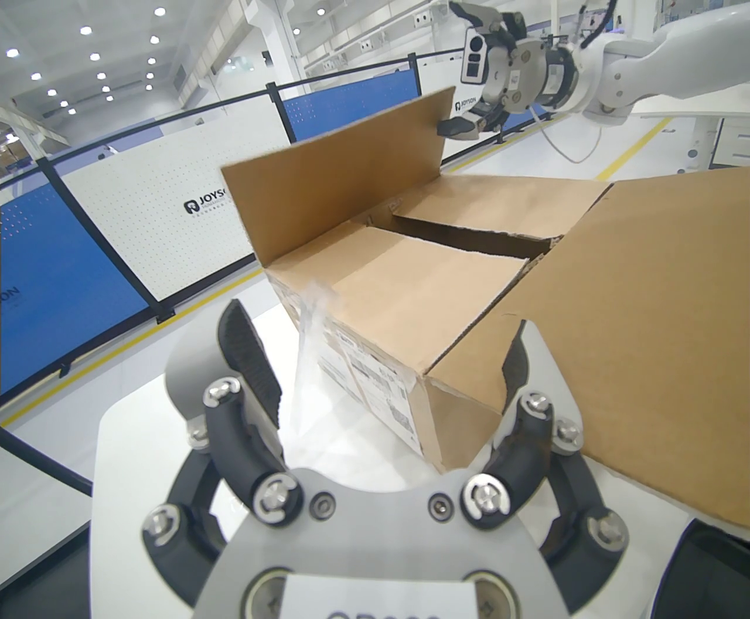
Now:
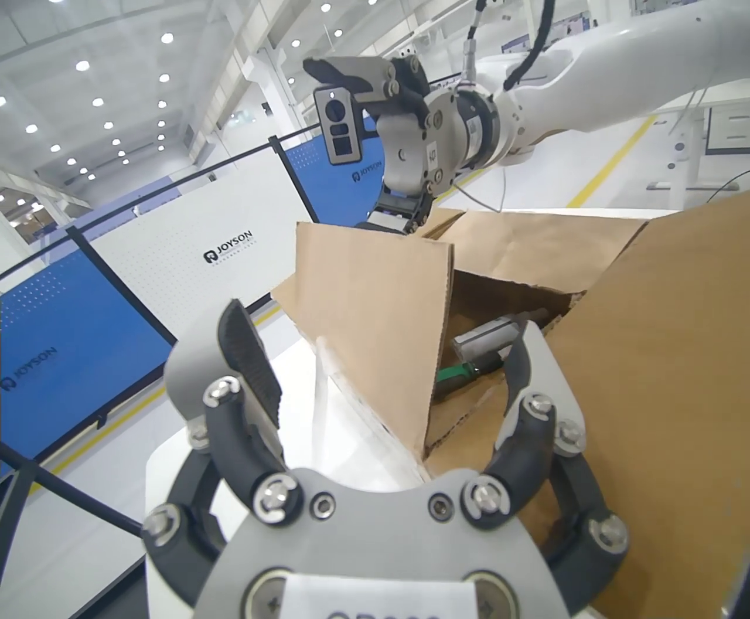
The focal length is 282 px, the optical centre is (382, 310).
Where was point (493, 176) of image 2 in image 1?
[497, 161]
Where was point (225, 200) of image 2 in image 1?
[212, 148]
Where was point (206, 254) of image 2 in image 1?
[187, 204]
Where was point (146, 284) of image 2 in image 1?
[119, 229]
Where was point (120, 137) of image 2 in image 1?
[107, 71]
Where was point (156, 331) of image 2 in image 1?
[127, 281]
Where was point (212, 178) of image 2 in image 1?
[199, 122]
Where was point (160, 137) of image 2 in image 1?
[149, 75]
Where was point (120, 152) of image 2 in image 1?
[105, 88]
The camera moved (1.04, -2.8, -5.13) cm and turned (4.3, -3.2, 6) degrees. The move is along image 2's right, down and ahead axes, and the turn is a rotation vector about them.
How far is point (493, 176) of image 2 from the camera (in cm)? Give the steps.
Same point in image 1: (497, 161)
Lens distortion: small
Corrected for the turn = (497, 161) rotated by (-4.3, 3.2, -6) degrees = (496, 172)
Parallax in y = 172 − 176 = -4 px, too small to triangulate
Depth by eye ≈ 318.0 cm
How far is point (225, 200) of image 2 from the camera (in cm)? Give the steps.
Same point in image 1: (212, 148)
Lens distortion: small
Corrected for the turn = (212, 148) rotated by (-4.3, 3.2, -6) degrees = (225, 196)
Parallax in y = 196 − 200 = -4 px, too small to triangulate
Depth by eye ≈ 210.6 cm
